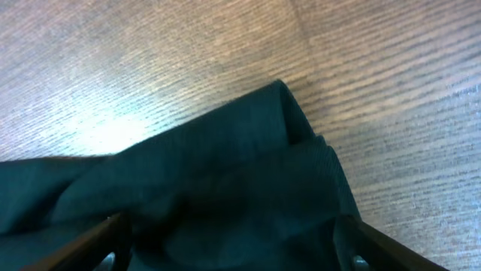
**Moving forward 0.4 inches along where it's aimed, does the hand stay short of the dark cloth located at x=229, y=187?
(a) Yes
(b) No**
a

